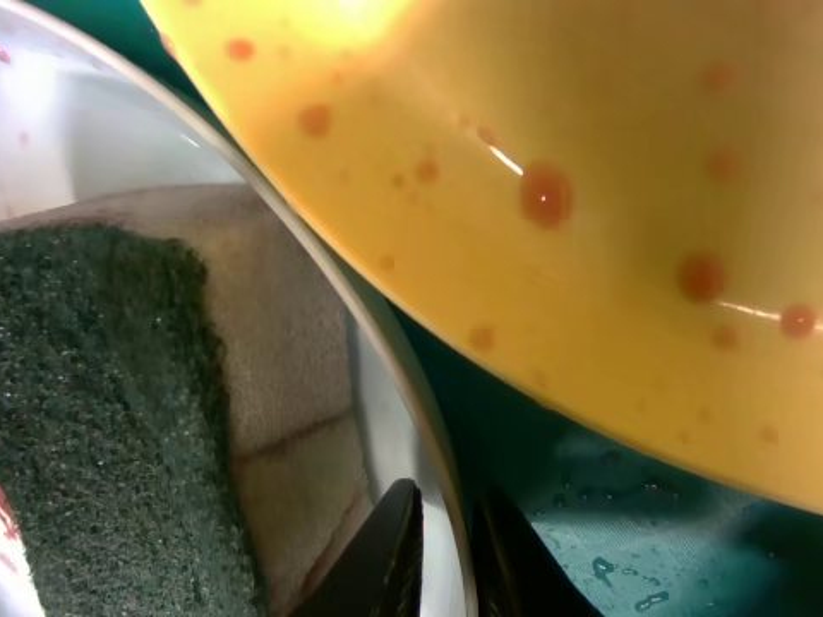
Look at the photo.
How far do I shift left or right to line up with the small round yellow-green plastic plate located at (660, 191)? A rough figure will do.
right: 1 in

